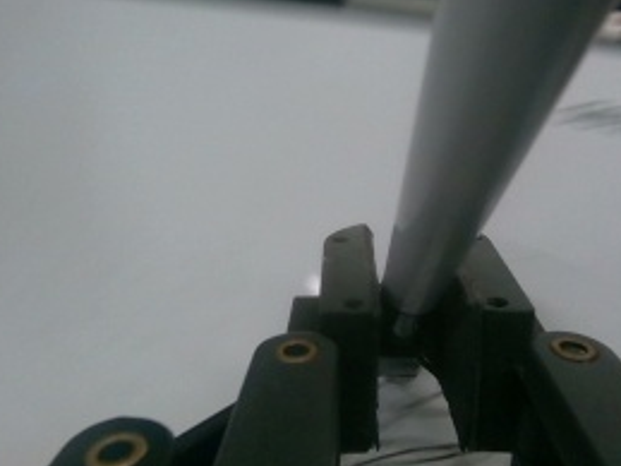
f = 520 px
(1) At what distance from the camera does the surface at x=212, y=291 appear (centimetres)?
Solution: 15.3 cm.
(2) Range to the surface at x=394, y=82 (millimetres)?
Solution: 151 mm.
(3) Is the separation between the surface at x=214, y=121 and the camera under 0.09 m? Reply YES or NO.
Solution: NO.
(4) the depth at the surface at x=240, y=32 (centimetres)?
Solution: 19.1 cm.
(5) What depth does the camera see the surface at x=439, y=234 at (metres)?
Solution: 0.064 m.
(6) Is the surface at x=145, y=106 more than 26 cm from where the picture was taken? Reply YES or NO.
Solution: NO.
